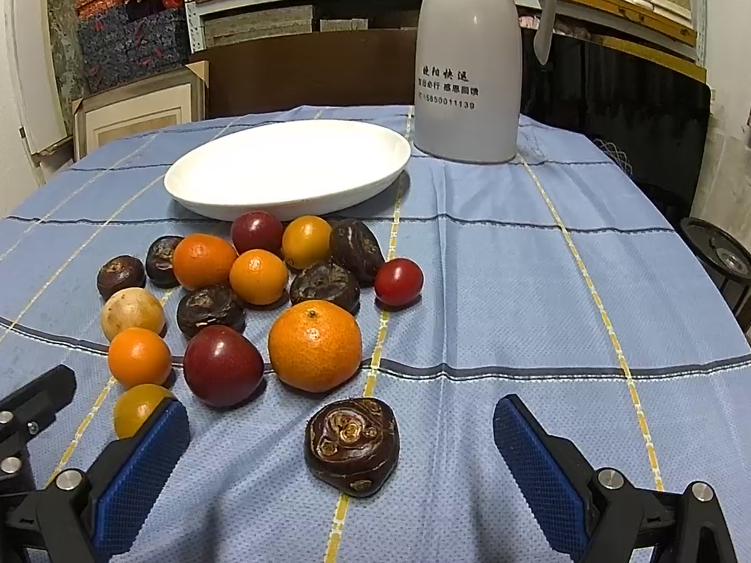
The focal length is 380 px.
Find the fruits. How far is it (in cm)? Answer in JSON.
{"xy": [259, 277], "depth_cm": 22.8}
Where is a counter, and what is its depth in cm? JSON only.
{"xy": [555, 304], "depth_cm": 22.7}
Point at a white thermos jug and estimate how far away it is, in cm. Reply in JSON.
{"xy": [470, 52], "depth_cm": 34.5}
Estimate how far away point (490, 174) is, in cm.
39.5
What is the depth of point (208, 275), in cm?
23.5
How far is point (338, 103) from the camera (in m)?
1.138
